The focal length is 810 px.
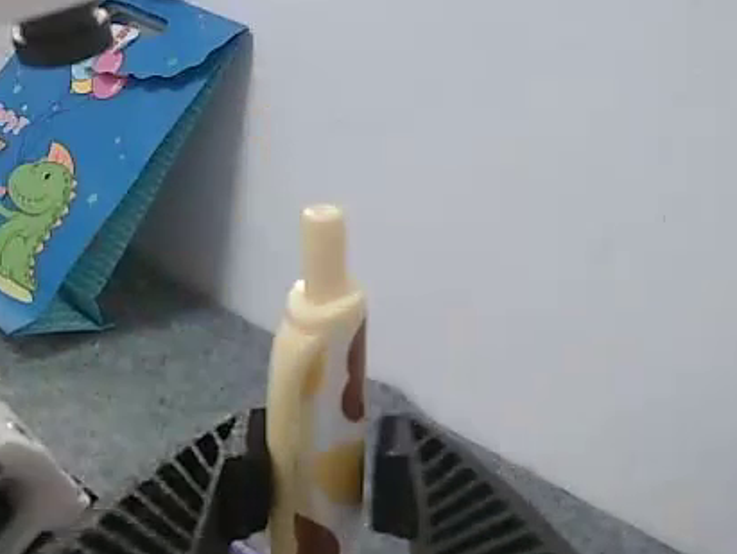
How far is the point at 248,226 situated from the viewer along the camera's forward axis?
2.075 feet

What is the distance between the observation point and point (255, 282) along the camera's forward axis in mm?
640

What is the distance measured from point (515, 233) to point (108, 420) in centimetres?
27.9

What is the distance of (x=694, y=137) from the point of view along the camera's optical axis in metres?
0.43

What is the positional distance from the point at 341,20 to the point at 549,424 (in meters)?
0.30

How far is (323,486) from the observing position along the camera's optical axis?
0.410 ft

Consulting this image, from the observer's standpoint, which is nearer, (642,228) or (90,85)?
(642,228)

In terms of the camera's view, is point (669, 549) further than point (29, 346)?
No

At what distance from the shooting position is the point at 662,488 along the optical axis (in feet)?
1.56

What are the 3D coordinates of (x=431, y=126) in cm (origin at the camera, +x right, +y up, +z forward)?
(4.0, 9.7, 52.2)

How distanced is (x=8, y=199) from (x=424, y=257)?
31.8 centimetres

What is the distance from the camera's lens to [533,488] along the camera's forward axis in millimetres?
505

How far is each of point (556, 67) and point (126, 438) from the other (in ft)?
1.10

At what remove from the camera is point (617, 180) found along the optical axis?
0.46m

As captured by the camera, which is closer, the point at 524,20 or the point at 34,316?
the point at 524,20

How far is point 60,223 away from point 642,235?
0.40 metres

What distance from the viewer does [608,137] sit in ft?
1.50

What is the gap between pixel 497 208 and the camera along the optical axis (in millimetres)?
506

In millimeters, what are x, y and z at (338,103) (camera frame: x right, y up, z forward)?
(-21, 121, 561)

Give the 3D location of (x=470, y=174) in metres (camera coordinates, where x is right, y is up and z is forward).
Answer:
(0.064, 0.065, 0.512)

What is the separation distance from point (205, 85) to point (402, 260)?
19.5 centimetres
